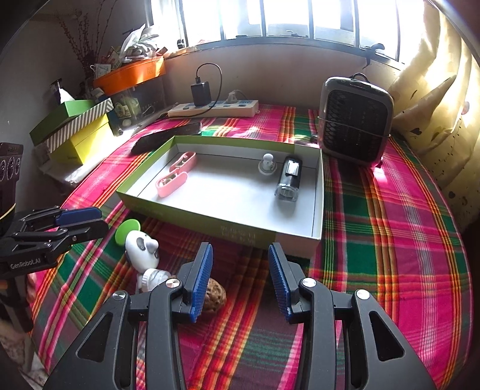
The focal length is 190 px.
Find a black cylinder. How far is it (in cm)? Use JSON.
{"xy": [289, 180], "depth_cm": 20.6}
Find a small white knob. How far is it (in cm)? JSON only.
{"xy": [267, 163], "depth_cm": 23.4}
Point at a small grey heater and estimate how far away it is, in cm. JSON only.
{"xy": [355, 120], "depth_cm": 20.6}
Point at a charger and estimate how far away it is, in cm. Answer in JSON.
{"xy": [201, 94], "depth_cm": 43.2}
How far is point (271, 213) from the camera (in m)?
0.203
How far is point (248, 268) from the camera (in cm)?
16.2
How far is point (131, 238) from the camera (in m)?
0.141
